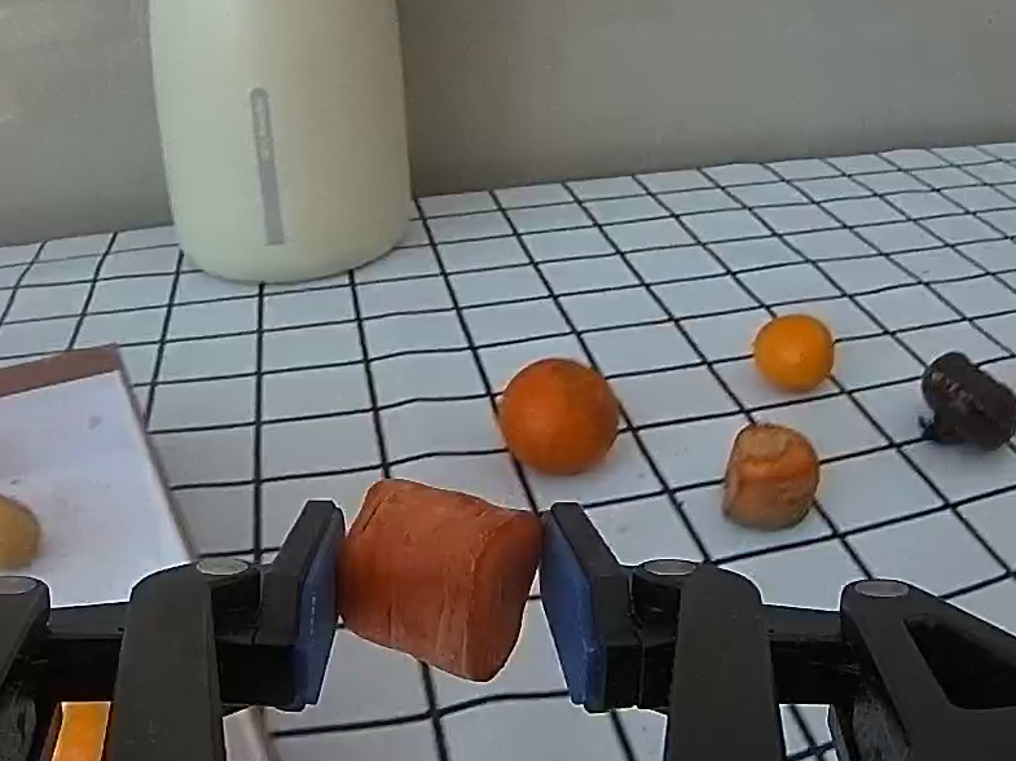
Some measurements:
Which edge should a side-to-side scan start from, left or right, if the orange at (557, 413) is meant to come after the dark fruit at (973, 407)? right
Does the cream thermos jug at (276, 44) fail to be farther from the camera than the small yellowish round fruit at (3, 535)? no
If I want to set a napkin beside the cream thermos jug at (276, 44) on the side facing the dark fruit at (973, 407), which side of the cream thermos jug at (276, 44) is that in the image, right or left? right
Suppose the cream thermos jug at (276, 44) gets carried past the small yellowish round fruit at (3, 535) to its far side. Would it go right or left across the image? left
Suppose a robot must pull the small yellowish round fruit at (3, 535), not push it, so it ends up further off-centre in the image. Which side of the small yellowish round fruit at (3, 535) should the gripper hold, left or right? left
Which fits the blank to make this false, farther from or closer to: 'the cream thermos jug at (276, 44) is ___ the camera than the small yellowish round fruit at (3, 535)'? closer to
